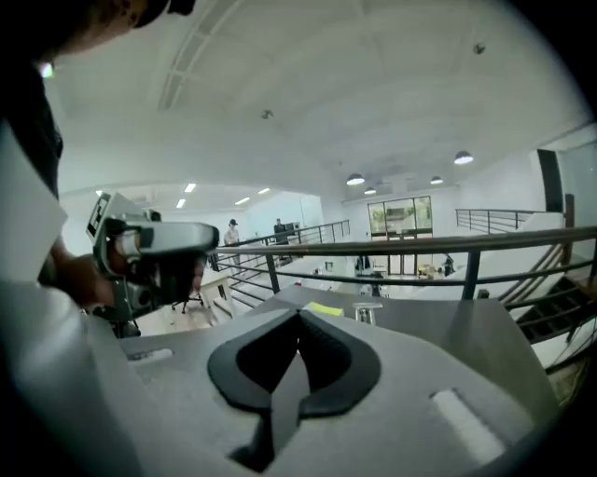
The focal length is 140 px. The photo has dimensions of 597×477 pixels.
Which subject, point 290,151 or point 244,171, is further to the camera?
point 290,151

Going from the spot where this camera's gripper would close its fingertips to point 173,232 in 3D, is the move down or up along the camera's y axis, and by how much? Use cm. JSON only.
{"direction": "up", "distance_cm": 5.8}

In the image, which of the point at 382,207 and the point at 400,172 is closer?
the point at 400,172

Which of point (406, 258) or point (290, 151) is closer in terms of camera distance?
point (290, 151)

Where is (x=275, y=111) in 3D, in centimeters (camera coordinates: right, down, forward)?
(-50.0, -253.6, 220.6)

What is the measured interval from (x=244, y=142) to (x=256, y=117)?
0.58 meters

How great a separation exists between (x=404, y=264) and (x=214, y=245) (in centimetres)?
739.6

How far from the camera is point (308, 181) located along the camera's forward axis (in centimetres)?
399.9

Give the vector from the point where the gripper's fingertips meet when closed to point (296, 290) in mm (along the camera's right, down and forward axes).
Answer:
(-22, 278, 757)

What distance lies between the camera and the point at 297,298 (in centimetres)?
76.2

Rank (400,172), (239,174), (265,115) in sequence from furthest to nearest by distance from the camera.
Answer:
(400,172) > (239,174) > (265,115)

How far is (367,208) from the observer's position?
20.299 ft

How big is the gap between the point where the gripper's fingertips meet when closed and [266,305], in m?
0.72

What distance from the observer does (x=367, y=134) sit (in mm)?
3039

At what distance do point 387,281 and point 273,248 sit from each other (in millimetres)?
846

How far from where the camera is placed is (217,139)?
6.354 feet

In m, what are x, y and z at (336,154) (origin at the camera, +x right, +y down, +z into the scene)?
(1.106, -2.632, 3.924)

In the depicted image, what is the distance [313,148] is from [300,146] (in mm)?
395

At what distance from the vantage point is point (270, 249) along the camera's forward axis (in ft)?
3.76

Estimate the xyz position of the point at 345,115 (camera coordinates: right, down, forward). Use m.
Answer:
(0.996, -2.727, 2.453)

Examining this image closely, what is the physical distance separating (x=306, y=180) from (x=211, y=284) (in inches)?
142.20

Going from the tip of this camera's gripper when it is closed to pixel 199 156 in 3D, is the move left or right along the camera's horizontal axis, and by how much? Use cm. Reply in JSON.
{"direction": "left", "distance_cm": 163.4}

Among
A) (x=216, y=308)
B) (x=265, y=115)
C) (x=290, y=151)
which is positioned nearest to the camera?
(x=265, y=115)

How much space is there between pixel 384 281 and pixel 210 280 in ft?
4.89

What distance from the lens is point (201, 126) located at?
5.440 ft

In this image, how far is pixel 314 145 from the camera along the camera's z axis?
349.0cm

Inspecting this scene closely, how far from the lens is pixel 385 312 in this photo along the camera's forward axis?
19.82 inches
